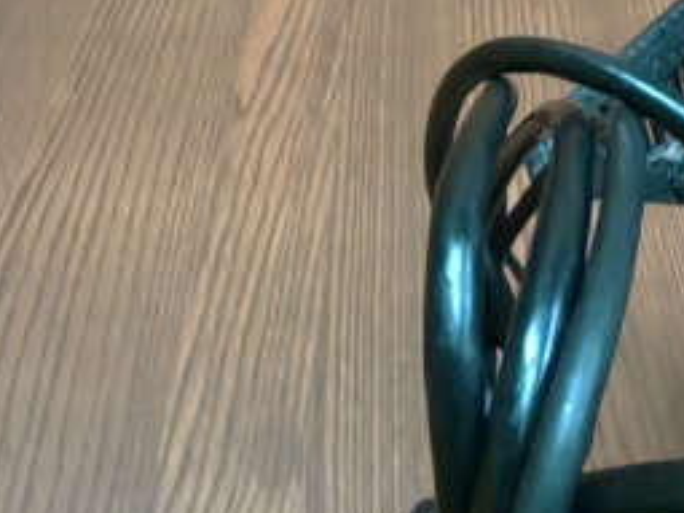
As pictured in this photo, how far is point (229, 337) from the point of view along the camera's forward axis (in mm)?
498

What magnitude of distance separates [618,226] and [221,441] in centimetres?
39.4

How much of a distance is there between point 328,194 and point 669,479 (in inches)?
19.55

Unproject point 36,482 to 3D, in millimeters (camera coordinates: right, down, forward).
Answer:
(-142, 107, 449)

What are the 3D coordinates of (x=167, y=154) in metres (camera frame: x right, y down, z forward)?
(-0.110, -0.067, 0.598)

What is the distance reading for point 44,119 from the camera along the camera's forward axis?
626 mm

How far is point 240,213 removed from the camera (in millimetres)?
560

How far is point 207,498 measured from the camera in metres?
0.436

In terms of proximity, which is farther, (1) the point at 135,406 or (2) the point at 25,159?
(2) the point at 25,159

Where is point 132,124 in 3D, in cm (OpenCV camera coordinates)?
(-13.7, -8.9, 62.1)

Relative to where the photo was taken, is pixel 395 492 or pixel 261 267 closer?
pixel 395 492

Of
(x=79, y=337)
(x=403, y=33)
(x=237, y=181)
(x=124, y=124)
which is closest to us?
(x=79, y=337)

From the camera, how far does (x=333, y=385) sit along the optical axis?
473mm

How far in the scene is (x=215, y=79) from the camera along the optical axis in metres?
0.648

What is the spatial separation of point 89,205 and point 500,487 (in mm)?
525

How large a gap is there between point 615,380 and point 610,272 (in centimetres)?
40.7

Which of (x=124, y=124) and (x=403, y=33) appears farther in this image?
(x=403, y=33)

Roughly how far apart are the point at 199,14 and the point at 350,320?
0.322m

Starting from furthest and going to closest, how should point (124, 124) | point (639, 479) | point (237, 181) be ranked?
1. point (124, 124)
2. point (237, 181)
3. point (639, 479)

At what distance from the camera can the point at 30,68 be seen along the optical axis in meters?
0.665

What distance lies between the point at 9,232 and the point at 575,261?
524mm

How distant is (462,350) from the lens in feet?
0.274

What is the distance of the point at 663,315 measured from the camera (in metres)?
0.487
